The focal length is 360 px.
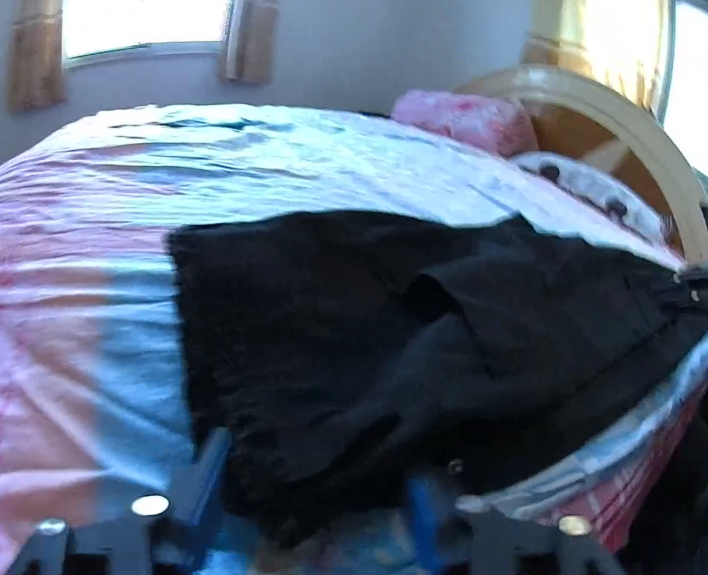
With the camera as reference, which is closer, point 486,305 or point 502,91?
point 486,305

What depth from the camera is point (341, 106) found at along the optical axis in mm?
2366

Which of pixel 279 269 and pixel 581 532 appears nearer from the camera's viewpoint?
pixel 581 532

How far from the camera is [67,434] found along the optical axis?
0.10m

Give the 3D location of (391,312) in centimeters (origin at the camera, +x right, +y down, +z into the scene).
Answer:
(1.6, 1.0, 15.2)

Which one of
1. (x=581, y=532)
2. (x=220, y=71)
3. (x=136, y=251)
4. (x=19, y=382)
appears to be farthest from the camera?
(x=220, y=71)

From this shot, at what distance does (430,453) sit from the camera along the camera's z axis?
0.323ft

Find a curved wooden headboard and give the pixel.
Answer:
[645,143]

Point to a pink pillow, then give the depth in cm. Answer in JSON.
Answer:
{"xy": [463, 114], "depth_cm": 138.0}

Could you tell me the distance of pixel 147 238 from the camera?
226 mm

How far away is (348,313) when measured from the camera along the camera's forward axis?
0.14 m

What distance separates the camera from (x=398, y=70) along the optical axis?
7.835 ft

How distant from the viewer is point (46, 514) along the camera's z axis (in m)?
0.07

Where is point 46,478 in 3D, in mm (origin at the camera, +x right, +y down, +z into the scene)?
(-110, 65, 79)

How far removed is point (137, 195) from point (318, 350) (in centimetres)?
27.2

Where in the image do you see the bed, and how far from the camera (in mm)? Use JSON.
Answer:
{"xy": [28, 296], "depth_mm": 144}

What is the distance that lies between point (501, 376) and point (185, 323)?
123 mm

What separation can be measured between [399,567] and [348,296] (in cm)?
10.8

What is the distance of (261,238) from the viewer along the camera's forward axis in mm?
157

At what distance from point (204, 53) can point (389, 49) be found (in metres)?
1.31
